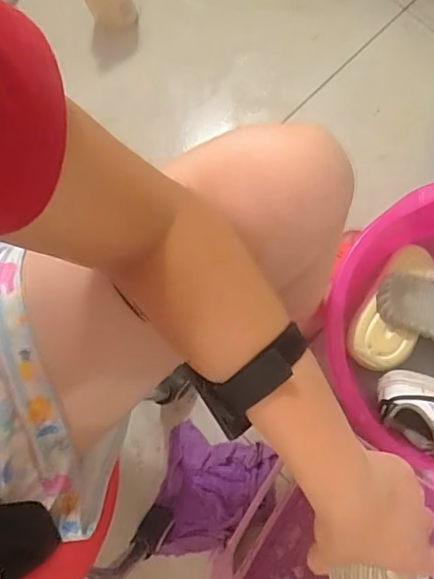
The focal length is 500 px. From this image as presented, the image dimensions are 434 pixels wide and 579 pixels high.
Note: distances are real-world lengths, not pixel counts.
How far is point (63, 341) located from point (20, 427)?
0.245ft

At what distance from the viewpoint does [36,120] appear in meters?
0.230

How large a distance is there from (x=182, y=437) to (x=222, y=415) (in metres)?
0.442

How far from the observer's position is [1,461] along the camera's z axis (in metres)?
0.428

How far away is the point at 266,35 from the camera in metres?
0.974

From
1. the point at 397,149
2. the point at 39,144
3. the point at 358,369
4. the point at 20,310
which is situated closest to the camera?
the point at 39,144

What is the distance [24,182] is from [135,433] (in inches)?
25.06

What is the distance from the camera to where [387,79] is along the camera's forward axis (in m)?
0.891

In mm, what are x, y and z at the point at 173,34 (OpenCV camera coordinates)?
(-86, -545, 1051)

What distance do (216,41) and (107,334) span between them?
81.6 cm

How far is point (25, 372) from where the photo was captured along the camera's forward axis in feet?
1.361

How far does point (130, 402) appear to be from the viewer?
478 millimetres

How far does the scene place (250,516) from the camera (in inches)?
28.74

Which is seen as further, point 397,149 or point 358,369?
point 397,149

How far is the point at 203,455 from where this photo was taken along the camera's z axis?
78.7 centimetres

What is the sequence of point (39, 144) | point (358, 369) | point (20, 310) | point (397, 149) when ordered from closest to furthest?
point (39, 144)
point (20, 310)
point (358, 369)
point (397, 149)

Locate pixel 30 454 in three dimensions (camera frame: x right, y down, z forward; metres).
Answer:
(-0.146, 0.132, 0.447)

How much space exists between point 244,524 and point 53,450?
0.379 meters

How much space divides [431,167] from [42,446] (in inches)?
29.26

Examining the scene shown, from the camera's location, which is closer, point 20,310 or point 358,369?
point 20,310

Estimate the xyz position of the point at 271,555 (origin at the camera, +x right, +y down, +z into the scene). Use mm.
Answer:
(59, 264, 513)

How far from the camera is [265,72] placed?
3.263 ft
